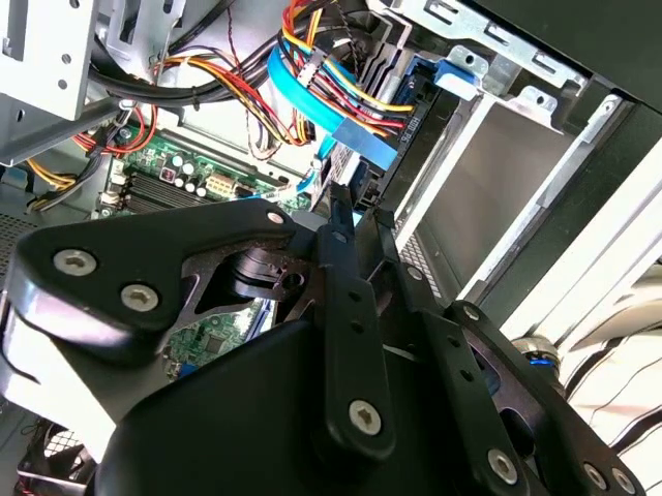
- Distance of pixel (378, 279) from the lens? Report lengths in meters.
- 0.134 meters, roughly.
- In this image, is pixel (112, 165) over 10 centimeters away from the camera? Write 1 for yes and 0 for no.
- 1
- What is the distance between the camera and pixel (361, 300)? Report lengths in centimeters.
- Close to 9.2 centimeters.
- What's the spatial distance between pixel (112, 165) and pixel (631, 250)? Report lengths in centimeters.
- Straight line: 48.1 centimeters.
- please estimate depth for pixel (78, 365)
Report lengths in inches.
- That's 2.5 inches.
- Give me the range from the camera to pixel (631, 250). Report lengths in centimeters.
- 39.7 centimeters from the camera.
